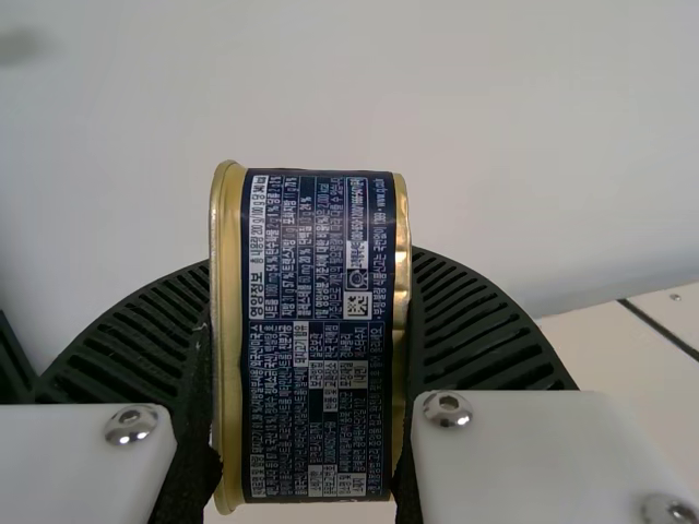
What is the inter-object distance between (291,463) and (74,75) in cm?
32.5

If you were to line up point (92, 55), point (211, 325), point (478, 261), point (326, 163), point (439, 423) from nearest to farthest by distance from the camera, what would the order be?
point (439, 423) < point (211, 325) < point (92, 55) < point (326, 163) < point (478, 261)

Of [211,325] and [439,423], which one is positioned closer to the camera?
[439,423]

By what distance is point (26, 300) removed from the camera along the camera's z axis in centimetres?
37.0

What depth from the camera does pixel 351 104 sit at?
1.268 ft

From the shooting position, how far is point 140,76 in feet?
1.049

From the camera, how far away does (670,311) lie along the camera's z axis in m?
0.586

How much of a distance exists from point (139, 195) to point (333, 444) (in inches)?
12.68

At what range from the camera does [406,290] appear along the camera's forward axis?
0.100m

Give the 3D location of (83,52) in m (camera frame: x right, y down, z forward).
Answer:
(-0.189, -0.144, 0.299)

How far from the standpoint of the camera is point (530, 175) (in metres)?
0.492

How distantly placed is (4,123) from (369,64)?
282 mm

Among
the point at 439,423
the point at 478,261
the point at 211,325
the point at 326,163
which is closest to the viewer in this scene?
the point at 439,423

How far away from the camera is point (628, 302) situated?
598 mm

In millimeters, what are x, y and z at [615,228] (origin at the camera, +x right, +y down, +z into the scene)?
(370, -37, 588)

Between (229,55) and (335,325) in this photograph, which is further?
(229,55)

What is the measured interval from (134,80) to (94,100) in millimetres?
33

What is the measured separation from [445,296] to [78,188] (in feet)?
1.108

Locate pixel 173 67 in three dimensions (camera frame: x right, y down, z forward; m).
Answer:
(-0.136, -0.145, 0.325)

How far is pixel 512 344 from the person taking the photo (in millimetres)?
88

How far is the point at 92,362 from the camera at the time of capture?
82 millimetres

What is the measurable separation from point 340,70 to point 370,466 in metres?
0.340

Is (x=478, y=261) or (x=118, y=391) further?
(x=478, y=261)
